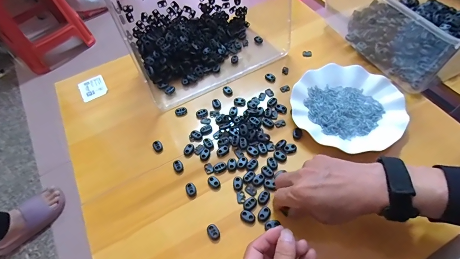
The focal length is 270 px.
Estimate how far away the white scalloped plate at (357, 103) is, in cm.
46.1
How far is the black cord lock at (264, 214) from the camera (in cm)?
38.0
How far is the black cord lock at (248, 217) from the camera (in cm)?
37.8
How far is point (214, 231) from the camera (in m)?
0.368
